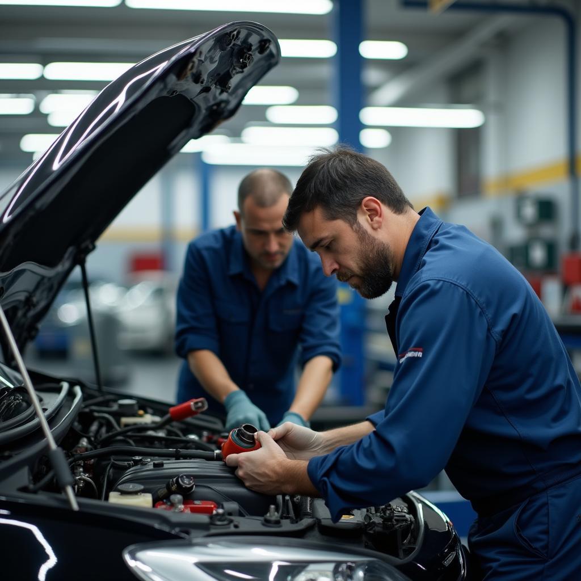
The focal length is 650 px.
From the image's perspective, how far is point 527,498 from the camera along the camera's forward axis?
124 centimetres

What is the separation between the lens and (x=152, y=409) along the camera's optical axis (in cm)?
217

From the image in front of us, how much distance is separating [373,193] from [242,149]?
35.3 feet

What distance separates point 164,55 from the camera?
1439 mm

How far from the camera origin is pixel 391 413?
1.15m

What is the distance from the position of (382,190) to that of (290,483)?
628 mm

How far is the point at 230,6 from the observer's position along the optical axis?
5.67 meters

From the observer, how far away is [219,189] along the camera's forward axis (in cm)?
1783

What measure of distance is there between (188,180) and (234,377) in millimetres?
15778

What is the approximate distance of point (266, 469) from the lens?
4.40 feet

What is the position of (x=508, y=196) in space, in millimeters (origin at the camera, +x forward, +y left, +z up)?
(8898, -2977, 1281)

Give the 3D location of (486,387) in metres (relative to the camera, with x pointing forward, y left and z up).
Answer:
(1.23, -0.37, -0.18)

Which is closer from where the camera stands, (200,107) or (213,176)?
(200,107)

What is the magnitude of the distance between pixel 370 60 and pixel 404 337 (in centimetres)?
875

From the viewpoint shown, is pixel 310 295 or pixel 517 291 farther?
pixel 310 295

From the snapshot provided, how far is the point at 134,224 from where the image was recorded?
18.1 metres

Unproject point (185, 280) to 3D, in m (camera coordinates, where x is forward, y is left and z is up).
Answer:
(2.35, 0.38, 0.04)

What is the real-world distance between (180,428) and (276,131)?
9605mm

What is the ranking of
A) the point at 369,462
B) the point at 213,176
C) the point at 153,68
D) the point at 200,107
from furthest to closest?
the point at 213,176 > the point at 200,107 > the point at 153,68 > the point at 369,462

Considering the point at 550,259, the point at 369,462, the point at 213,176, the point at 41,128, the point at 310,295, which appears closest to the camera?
the point at 369,462

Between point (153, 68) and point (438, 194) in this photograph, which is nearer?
point (153, 68)

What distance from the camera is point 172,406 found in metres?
2.13

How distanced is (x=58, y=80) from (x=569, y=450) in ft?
28.6
